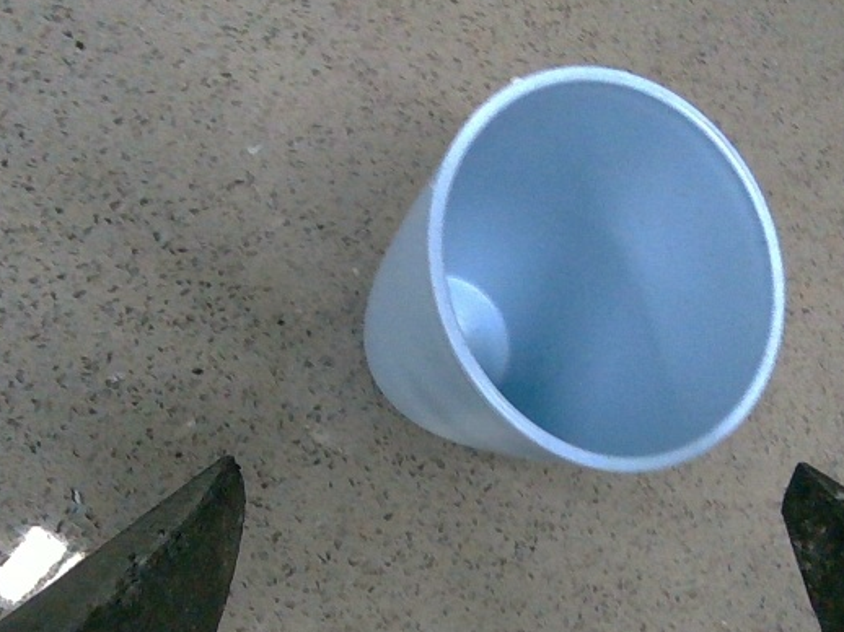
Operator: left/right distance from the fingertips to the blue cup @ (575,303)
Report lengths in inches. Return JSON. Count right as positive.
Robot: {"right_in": 1.1}
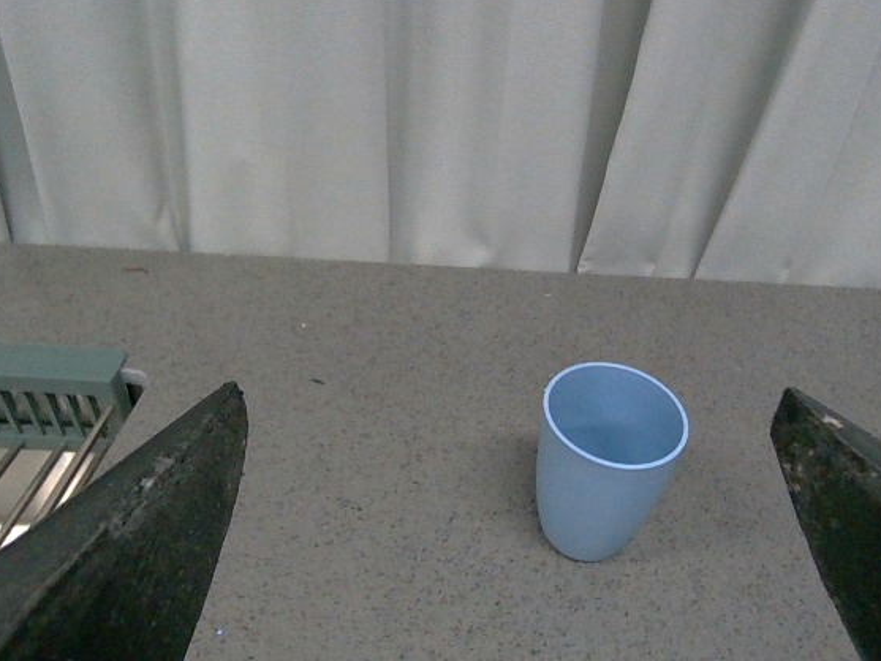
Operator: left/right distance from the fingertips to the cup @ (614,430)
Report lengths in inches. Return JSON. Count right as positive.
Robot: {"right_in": 3.9}
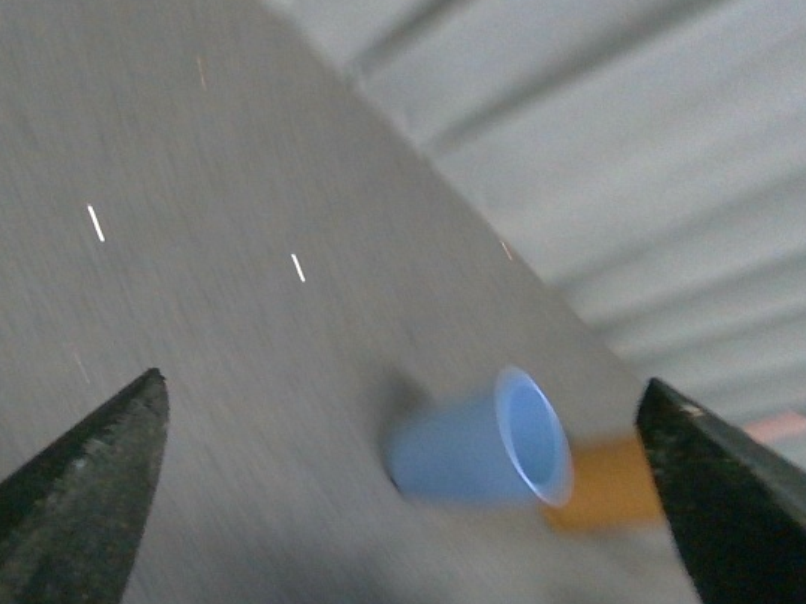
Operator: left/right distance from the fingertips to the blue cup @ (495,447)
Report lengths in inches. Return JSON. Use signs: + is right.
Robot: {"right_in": 3.1}
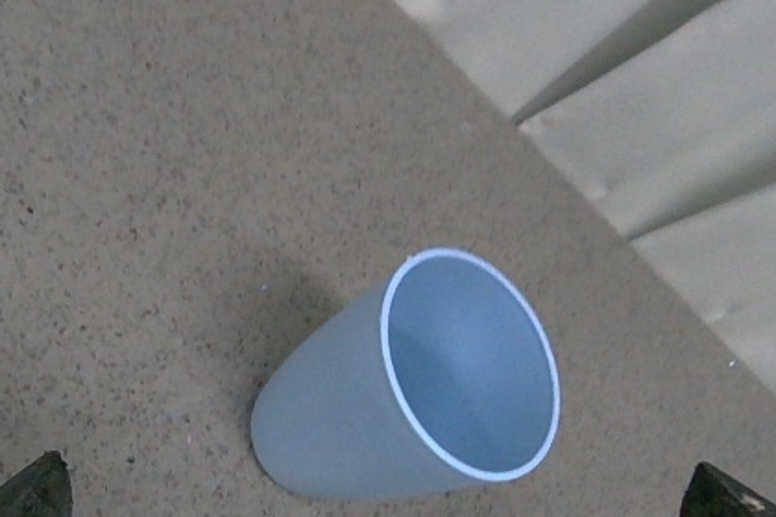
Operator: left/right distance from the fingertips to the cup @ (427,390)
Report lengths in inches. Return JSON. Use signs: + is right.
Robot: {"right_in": 1.6}
